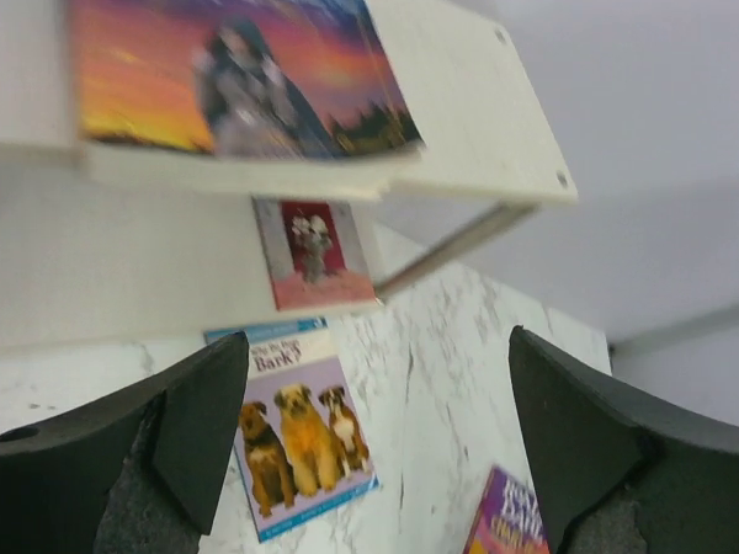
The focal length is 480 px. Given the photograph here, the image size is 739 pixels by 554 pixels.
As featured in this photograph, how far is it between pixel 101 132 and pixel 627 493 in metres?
0.190

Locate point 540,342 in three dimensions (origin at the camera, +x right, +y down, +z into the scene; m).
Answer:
(0.045, 0.017, 0.125)

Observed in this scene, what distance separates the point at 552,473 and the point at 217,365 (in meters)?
0.084

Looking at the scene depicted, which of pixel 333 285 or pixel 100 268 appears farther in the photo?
pixel 333 285

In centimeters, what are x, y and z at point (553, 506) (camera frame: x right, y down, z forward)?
(4.2, 5.3, 10.9)

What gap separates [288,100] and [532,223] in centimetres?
58.6

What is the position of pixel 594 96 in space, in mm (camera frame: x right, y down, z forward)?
(254, -204, 534)

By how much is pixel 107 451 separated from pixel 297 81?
7.72 inches

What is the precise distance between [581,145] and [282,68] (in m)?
0.484

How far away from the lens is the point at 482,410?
0.736m

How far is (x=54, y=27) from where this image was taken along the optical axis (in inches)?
8.18

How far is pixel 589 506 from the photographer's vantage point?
0.090 metres

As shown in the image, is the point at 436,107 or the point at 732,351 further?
the point at 732,351

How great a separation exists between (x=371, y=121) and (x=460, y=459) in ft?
1.866

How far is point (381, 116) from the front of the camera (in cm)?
23.8

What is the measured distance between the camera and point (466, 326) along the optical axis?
2.583ft

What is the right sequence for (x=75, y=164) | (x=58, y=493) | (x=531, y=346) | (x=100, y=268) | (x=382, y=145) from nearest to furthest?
(x=58, y=493)
(x=531, y=346)
(x=75, y=164)
(x=382, y=145)
(x=100, y=268)

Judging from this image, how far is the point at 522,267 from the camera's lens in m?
0.839

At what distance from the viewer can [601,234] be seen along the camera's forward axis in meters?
0.735

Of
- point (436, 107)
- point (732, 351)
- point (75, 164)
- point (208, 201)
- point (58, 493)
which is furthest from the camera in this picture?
point (732, 351)

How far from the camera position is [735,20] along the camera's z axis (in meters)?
0.446

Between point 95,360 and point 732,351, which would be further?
point 732,351

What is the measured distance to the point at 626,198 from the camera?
665 mm
